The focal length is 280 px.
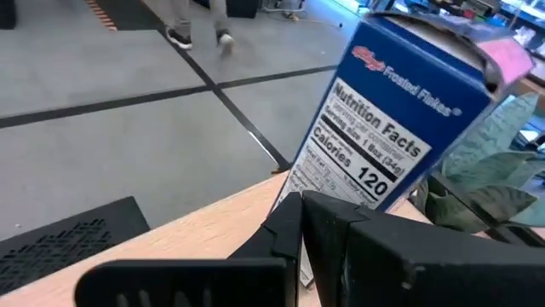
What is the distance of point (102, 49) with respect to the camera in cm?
199.8

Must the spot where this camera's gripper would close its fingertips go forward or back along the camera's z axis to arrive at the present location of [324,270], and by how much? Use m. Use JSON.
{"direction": "back", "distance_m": 0.038}

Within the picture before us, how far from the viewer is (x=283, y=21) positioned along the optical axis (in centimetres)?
346.5

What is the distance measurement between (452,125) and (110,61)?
2.280 metres

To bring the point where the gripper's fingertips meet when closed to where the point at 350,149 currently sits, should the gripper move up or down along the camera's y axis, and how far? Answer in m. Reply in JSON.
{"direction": "up", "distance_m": 0.021}

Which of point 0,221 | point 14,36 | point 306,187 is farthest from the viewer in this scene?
point 14,36

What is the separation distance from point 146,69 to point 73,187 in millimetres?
1077

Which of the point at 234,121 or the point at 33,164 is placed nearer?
the point at 33,164

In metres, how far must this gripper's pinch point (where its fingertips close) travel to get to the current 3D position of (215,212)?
0.064

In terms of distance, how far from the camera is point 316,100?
7.435ft

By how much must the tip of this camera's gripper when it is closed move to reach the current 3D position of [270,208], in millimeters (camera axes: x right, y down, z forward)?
(-13, 13, 58)

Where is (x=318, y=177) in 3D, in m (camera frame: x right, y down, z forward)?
(0.018, 0.009, 0.116)

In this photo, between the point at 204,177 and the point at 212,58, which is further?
the point at 212,58

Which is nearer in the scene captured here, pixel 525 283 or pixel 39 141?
pixel 525 283

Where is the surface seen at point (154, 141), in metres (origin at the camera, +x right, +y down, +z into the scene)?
(-0.655, -0.081, 1.497)

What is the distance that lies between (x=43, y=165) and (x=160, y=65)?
1.123 m

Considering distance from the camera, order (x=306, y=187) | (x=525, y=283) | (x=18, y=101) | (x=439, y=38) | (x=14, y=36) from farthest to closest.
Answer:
1. (x=14, y=36)
2. (x=18, y=101)
3. (x=306, y=187)
4. (x=439, y=38)
5. (x=525, y=283)

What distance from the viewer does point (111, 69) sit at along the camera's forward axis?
184.9 centimetres

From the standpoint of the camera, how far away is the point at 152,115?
163.3cm

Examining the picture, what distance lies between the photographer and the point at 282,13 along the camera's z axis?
353.4cm

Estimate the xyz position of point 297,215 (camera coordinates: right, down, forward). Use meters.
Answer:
(0.007, 0.017, 0.079)

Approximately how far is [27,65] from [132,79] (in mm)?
572

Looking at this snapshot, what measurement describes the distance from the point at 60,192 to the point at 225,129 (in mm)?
889

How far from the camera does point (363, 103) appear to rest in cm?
9.3

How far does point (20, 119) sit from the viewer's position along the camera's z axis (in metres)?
1.353

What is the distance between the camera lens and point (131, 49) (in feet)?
6.873

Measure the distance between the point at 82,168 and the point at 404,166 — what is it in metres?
1.496
